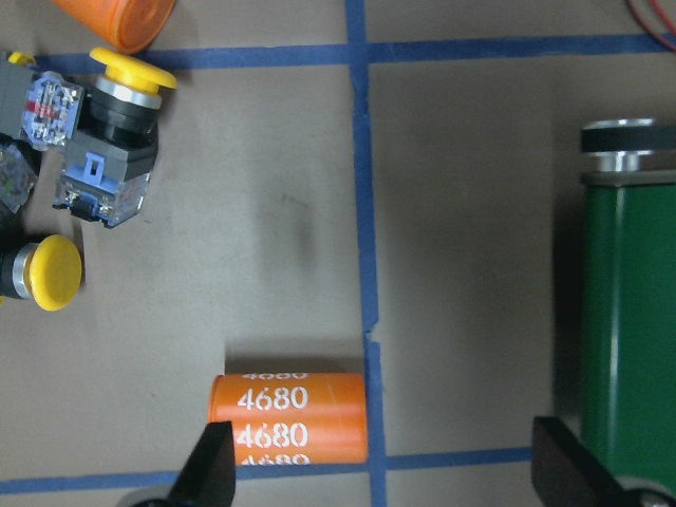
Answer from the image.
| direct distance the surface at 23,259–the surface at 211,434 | 16.7cm |
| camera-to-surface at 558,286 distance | 27.6cm |
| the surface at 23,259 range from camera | 24.0cm |
